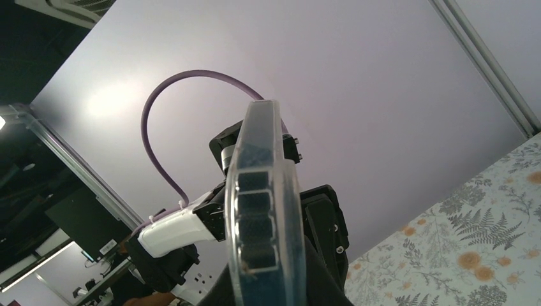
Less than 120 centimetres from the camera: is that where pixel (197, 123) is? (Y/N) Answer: Y
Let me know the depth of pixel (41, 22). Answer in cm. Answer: Around 239.2 centimetres.
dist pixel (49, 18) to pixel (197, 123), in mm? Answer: It comes to 2672 millimetres.
